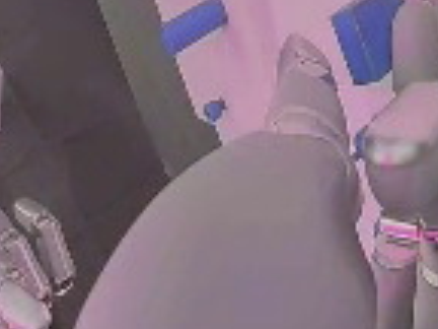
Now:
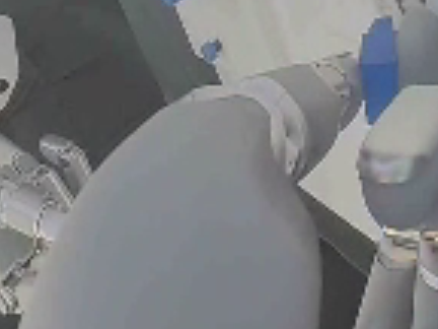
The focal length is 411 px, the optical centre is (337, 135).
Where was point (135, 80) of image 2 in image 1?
[134, 147]
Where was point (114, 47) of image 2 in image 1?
[114, 113]
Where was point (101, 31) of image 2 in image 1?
[102, 96]
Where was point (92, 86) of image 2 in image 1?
[91, 151]
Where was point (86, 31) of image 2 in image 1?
[87, 95]
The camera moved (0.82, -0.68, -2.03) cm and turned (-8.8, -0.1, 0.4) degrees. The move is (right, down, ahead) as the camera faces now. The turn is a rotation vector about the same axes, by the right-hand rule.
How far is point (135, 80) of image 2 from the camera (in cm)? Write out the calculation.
In image 1: (134, 147)
Lens distortion: too large to triangulate
Depth by eye ≈ 114.1 cm
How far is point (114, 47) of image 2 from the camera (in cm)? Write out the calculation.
In image 1: (114, 113)
Lens distortion: too large to triangulate
Depth by eye ≈ 106.7 cm
